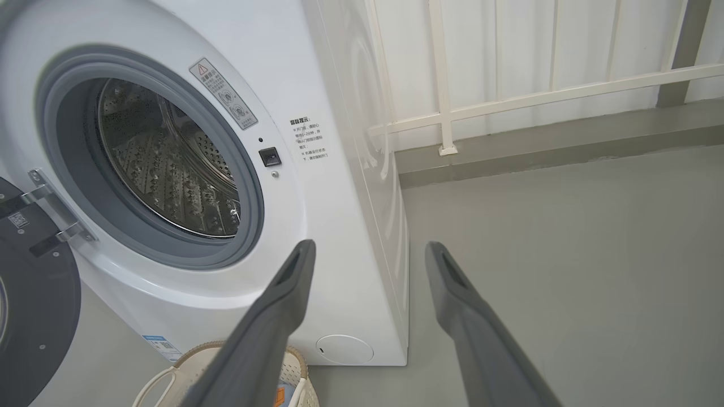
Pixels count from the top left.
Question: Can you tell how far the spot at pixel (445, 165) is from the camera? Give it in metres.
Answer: Around 1.030 metres

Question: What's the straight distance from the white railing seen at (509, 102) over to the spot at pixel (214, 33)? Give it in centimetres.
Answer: Around 103.5 centimetres

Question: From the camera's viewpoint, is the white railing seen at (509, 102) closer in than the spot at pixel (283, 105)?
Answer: No

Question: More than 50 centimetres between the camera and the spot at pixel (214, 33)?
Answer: No

